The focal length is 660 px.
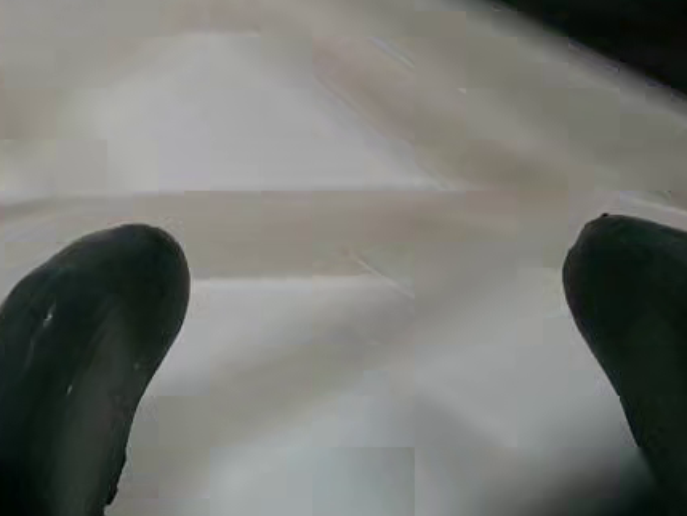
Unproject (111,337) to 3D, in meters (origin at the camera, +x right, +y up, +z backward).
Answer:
(-0.026, -0.009, -0.073)

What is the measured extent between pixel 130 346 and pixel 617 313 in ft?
0.21

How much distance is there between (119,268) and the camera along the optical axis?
8.0 centimetres

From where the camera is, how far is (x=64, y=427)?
0.06m

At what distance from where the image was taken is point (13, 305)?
0.231ft

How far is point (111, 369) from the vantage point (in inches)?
2.87

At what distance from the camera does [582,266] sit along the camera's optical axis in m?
0.10

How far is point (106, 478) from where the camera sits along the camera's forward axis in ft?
0.24

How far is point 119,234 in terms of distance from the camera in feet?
0.31

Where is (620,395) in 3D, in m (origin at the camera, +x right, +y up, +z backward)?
(0.037, -0.018, -0.089)

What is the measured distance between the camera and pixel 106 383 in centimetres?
7.2

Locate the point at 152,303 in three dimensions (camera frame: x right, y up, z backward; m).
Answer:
(-0.026, -0.006, -0.088)

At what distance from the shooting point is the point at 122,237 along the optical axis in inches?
3.57
